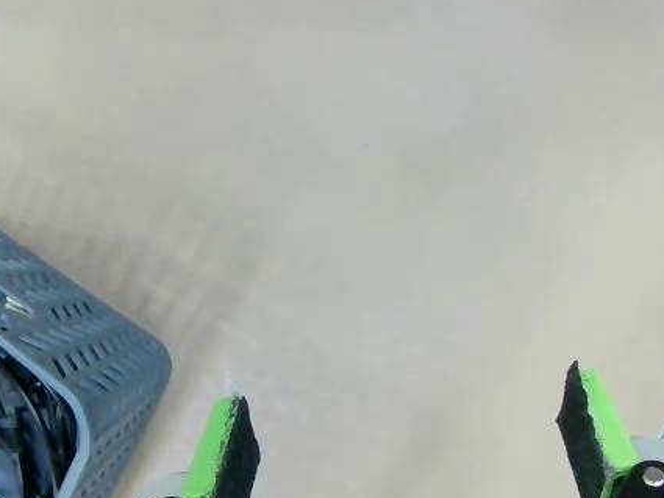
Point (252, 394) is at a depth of 32.7 centimeters.
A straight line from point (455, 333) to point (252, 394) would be 12.4 centimeters long.
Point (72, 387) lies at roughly 20.7 centimeters from the camera.
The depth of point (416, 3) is 30.9 centimeters.
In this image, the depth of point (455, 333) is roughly 31.7 centimeters.
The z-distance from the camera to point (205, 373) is 32.9 centimeters.
